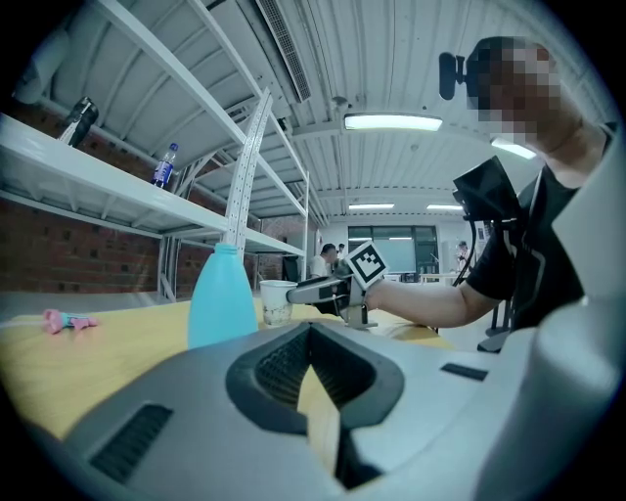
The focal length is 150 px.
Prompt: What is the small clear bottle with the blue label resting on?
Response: A white metal shelf

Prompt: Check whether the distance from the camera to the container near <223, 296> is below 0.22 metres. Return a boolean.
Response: True

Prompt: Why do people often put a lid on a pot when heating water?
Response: A lid keeps the heat in, so the water boils faster.

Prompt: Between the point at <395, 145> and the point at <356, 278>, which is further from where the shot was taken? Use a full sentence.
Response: Looking at the point at <356, 278> and the point at <395, 145>, the one further back is the point at <395, 145>.

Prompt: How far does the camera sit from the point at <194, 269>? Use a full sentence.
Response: In this image, the depth of the point at <194, 269> is roughly 0.921 metres.

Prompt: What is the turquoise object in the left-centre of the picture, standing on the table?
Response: A bottle

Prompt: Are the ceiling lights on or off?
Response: On

